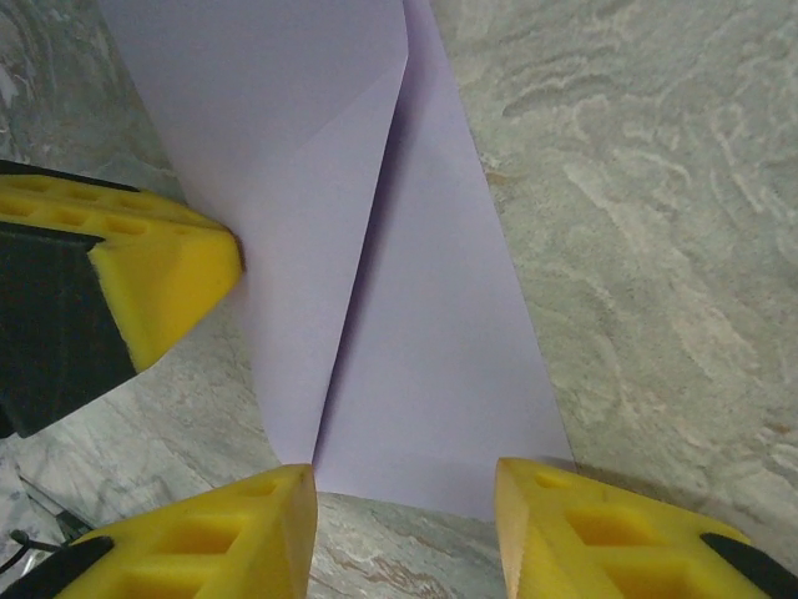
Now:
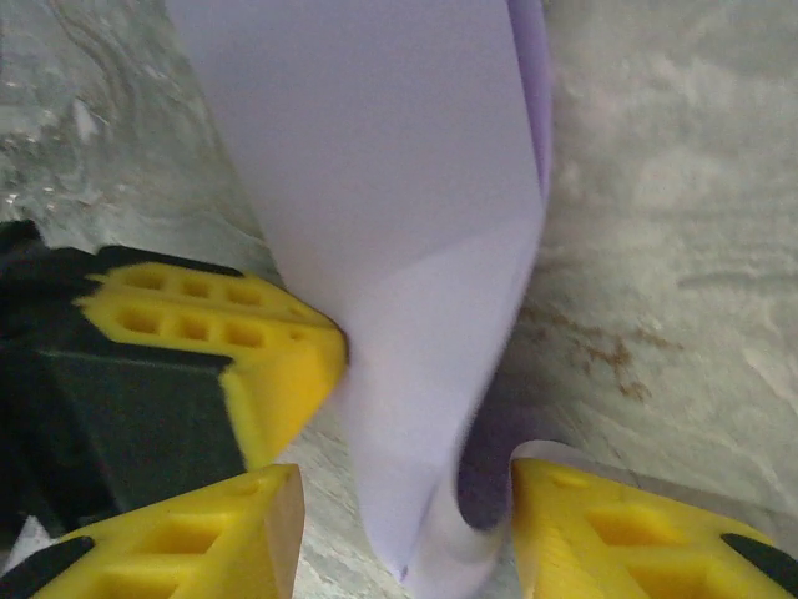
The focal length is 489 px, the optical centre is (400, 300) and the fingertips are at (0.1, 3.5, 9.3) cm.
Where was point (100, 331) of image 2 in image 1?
out of view
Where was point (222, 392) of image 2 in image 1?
[94, 270]
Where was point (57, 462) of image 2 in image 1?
out of view
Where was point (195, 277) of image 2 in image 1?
[84, 188]
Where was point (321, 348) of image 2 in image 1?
[209, 244]
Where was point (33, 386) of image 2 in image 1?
out of view
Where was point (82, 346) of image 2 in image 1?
out of view
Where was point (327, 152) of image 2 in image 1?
[210, 59]
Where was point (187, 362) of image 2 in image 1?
[53, 237]
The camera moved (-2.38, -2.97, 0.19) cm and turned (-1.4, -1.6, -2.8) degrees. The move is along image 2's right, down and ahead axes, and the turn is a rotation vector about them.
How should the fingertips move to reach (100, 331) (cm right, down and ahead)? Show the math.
Match in image 1: out of view, so can't triangulate
Depth by eye ~ 10.4 cm
Right of the camera = (x - centre x) * depth / focal length = (100 - 400) * 10.4 / 489 = -6.4 cm
Down from the camera = (y - centre y) * depth / focal length = (331 - 300) * 10.4 / 489 = 0.7 cm
From the fingertips = (right, down, depth) - fingertips = (-6.4, 0.7, 10.4) - (0.1, 3.5, 9.3) = (-6.5, -2.8, 1.1) cm
Between the fingers? no
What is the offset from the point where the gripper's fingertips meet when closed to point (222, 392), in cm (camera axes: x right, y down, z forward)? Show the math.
Match in image 1: (94, 270)
Lens distortion: small
With the camera's turn undone = (94, 270) rotated by (1.4, 1.6, 2.8) degrees = (114, 244)
Disparity in y = 244 - 392 = -148 px
Pixels from centre = 244 - 300 = -56 px
Depth = (focal length * move down - pixels from centre * move ahead) / disparity = (489 * (-2.97) - (-56) * 0.19) / (-148) = (-1452.33 - (-10.64)) / (-148) = -1441.69 / (-148) = 9.7 cm
Right of the camera = (x - centre x) * depth / focal length = (222 - 400) * 9.7 / 489 = -3.5 cm
Down from the camera = (y - centre y) * depth / focal length = (392 - 300) * 9.7 / 489 = 1.8 cm
From the fingertips = (right, down, depth) - fingertips = (-3.5, 1.8, 9.7) - (0.1, 3.5, 9.3) = (-3.6, -1.7, 0.4) cm
Between the fingers? maybe
